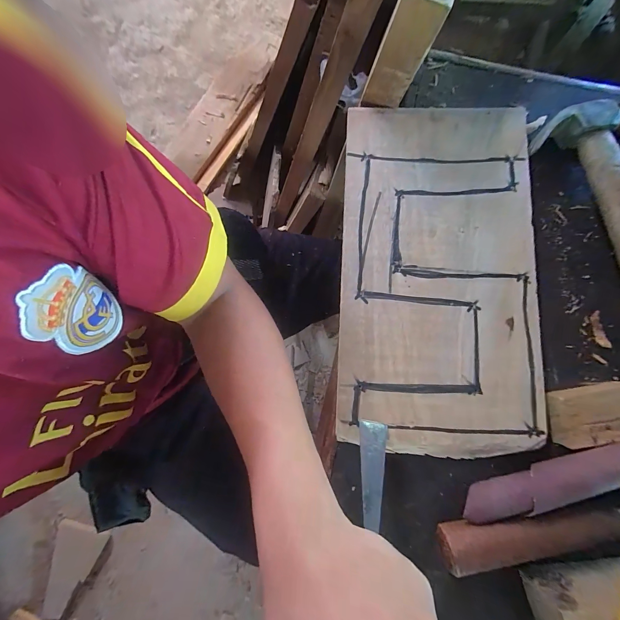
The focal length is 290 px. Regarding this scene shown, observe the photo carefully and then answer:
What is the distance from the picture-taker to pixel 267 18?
1.181 metres

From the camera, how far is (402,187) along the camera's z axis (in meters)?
0.285

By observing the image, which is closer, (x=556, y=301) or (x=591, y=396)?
(x=591, y=396)

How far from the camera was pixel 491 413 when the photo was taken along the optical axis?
0.248 meters

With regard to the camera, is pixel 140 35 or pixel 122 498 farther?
pixel 140 35

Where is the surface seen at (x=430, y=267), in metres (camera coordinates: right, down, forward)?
(0.114, -0.041, 0.274)

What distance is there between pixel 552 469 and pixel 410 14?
377 mm

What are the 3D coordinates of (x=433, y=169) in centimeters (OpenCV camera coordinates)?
(12.3, -13.9, 28.7)

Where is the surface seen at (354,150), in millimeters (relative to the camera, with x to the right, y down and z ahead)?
(45, -161, 292)

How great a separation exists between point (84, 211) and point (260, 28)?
1492 mm

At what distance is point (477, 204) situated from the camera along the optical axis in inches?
11.06

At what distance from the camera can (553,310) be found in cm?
27.9

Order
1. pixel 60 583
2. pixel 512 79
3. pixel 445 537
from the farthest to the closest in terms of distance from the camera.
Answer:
1. pixel 60 583
2. pixel 512 79
3. pixel 445 537

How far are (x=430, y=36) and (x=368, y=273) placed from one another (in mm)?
194

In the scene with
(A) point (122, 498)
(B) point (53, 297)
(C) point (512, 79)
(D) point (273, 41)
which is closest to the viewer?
(B) point (53, 297)

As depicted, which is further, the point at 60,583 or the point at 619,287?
the point at 60,583

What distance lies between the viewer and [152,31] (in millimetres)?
1150

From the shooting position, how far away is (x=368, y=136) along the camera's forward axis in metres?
0.294

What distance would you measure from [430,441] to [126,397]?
28.7 centimetres

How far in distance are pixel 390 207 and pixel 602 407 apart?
0.245m

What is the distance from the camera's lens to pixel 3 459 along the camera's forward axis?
0.200 metres

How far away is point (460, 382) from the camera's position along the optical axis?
25.5cm

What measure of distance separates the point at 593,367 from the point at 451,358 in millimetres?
136
